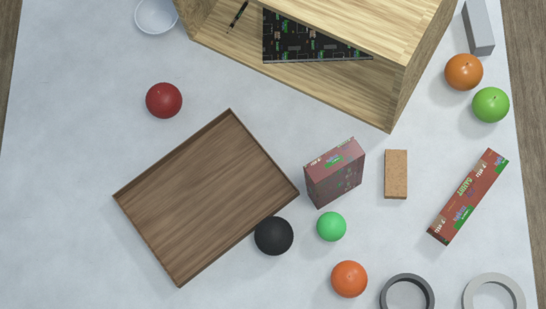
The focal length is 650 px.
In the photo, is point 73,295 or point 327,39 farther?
point 327,39

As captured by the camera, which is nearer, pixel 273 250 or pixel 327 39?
pixel 273 250

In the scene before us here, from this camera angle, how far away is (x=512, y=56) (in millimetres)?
2316

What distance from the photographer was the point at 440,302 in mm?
1177

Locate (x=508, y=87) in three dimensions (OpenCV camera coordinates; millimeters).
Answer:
(473, -135, 1297)

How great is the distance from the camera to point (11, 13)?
257.0cm

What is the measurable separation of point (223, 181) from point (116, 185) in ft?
0.72

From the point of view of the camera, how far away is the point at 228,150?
130.5cm

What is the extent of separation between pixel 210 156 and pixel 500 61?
0.62m

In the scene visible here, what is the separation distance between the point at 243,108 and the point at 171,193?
0.23m

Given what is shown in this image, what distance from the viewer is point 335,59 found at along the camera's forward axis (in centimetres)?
133.1

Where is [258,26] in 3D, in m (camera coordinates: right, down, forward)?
(-0.031, -0.272, 1.376)

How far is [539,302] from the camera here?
6.701 feet

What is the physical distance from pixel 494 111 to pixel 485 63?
14.2cm

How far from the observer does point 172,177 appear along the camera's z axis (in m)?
1.30

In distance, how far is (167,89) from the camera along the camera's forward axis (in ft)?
4.24

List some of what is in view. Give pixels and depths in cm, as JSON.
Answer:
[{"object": "ball", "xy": [331, 226], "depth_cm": 118.3}, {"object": "block", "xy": [478, 28], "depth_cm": 129.2}, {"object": "box", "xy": [395, 174], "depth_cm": 123.9}]

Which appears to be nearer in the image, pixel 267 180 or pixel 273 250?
pixel 273 250
